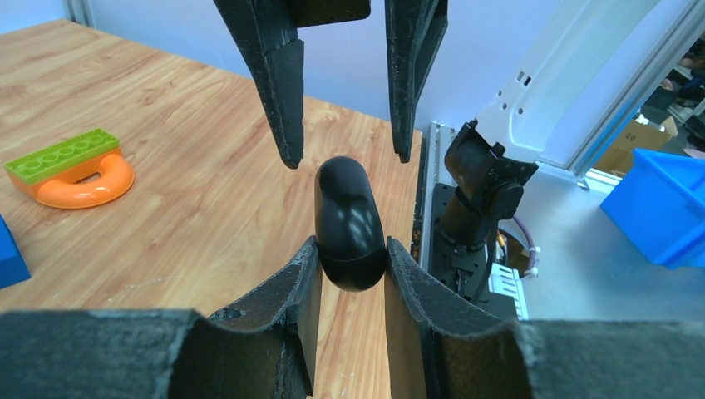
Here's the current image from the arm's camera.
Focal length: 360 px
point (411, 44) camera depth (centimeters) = 12.8
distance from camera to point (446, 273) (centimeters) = 41.3
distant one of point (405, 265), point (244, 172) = point (244, 172)
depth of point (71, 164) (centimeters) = 37.0
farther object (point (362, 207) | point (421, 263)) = point (421, 263)
